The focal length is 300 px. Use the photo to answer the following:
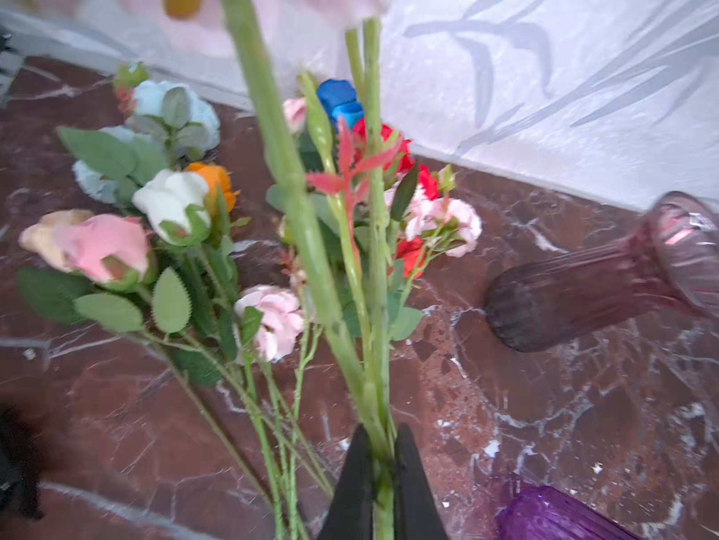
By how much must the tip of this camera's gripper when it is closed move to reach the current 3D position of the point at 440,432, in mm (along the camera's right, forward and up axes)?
(85, 239, -120)

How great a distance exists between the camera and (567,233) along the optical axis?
0.47 meters

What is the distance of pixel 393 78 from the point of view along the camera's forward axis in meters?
0.39

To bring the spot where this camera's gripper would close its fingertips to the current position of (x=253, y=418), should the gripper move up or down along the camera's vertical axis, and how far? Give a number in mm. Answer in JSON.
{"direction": "down", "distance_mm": 78}

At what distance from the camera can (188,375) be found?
0.29m

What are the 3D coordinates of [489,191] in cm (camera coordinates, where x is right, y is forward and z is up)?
(20.5, 45.7, 11.5)

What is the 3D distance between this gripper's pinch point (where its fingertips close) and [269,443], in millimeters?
245

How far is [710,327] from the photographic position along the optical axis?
487 millimetres

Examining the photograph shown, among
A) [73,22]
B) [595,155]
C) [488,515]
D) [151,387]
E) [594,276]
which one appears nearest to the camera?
[594,276]

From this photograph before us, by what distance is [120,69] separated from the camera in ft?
1.07

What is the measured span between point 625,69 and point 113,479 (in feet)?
2.17

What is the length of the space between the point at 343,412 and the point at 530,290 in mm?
238

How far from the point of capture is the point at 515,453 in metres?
0.34

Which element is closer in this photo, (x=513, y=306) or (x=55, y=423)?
(x=55, y=423)

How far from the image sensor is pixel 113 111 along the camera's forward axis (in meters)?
0.36

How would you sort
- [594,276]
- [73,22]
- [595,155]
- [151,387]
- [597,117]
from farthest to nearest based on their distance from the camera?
[595,155] > [597,117] > [73,22] > [151,387] > [594,276]

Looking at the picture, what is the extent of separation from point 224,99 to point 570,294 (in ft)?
1.50

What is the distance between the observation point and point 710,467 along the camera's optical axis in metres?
0.40

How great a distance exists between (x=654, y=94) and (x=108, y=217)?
2.049ft

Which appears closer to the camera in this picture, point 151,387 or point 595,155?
point 151,387

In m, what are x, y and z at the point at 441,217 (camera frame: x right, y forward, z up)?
(0.102, 0.360, 0.060)

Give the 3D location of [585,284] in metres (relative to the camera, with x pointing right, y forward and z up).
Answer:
(0.212, 0.265, -0.012)

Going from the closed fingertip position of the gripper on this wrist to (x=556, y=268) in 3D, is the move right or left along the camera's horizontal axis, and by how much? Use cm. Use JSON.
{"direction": "right", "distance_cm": 19.9}

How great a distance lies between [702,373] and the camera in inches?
17.70

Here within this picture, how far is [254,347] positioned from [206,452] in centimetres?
9.9

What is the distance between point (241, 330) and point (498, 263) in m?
0.34
